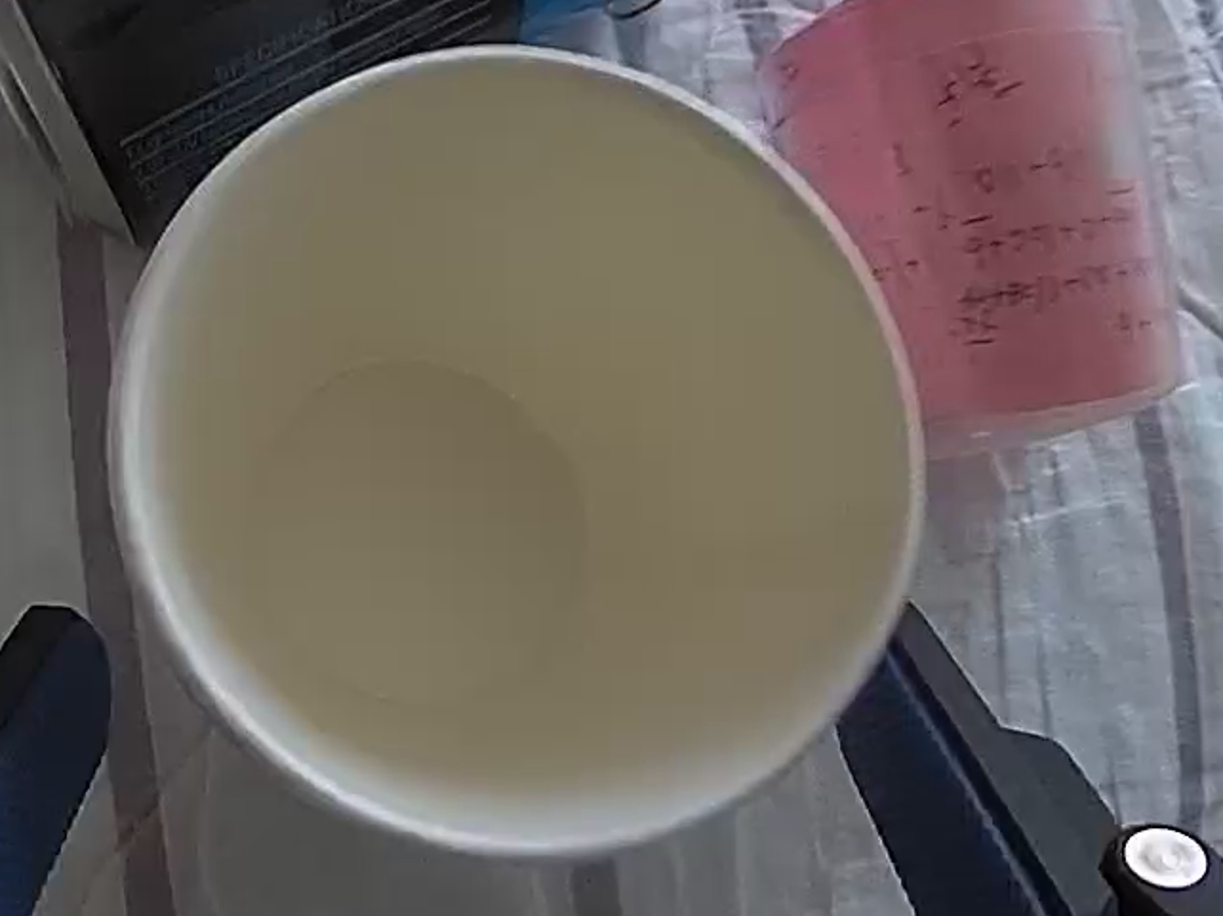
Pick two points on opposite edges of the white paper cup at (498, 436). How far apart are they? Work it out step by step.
Physical size: about 7.2 cm
Edges: (225, 163), (806, 744)
Size in the image = sqrt((806 - 225)^2 + (744 - 163)^2) = 822 px
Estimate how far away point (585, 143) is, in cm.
11.4
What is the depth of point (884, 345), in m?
0.105
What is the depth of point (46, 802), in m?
0.100
